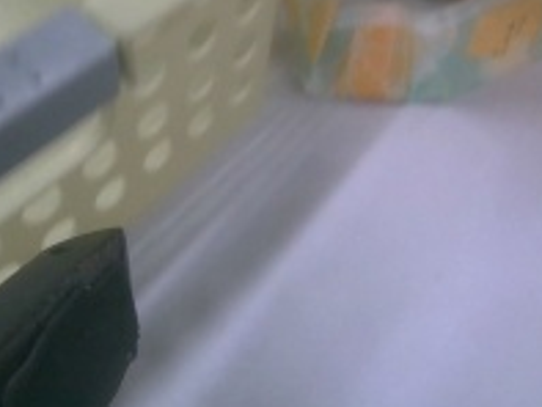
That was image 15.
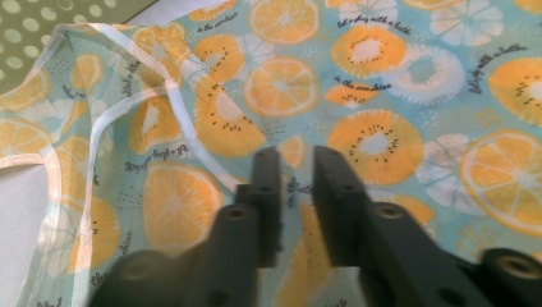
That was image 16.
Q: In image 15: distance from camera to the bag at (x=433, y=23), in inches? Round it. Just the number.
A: 8
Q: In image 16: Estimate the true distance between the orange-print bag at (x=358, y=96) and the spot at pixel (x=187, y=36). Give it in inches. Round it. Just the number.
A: 6
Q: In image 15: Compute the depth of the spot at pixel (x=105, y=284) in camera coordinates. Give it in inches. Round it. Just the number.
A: 3
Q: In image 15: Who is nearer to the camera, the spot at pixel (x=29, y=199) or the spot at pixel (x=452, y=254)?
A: spot at pixel (x=29, y=199)
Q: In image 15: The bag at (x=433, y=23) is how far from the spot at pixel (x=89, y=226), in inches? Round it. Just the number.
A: 5
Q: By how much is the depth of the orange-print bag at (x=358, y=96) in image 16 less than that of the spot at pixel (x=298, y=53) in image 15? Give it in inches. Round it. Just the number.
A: 1
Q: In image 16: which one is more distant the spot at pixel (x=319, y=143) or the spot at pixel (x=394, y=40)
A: spot at pixel (x=394, y=40)
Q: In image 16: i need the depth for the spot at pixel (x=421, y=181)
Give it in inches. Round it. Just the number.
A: 5
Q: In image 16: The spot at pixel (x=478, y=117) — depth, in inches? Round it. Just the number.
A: 6
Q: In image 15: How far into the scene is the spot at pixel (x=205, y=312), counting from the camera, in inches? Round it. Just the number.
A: 6
